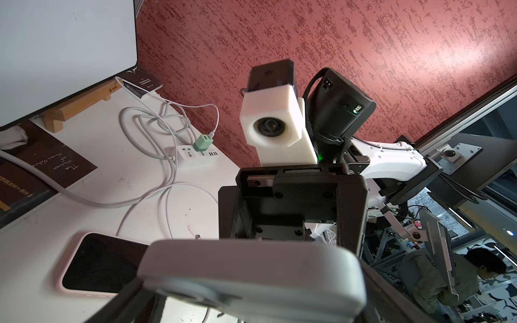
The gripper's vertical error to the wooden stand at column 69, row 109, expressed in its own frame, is 2.1 centimeters up.
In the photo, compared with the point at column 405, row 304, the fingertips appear higher.
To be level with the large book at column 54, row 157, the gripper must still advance 20.2 centimeters.
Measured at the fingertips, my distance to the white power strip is 44.6 centimeters.
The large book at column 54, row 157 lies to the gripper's left.
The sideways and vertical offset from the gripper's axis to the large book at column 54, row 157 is 32.7 centimeters left and 4.1 centimeters down.
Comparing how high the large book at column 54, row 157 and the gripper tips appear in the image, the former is higher.
